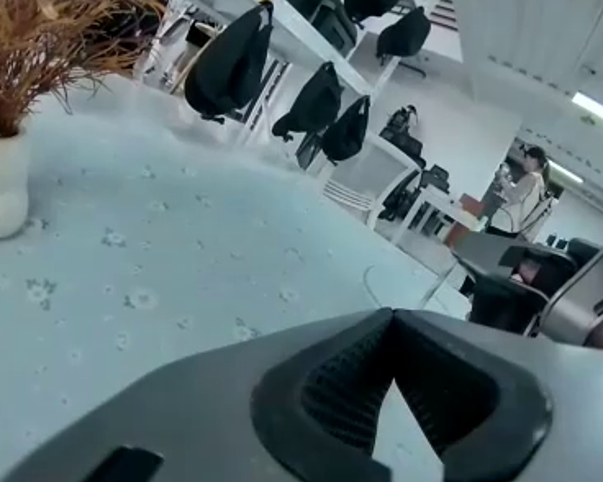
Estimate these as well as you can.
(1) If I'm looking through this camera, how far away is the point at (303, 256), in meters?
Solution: 0.373 meters
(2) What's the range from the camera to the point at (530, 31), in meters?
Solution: 1.256 meters
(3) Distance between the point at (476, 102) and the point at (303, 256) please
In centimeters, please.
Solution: 485.5 centimeters
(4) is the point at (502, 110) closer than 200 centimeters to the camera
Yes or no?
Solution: No
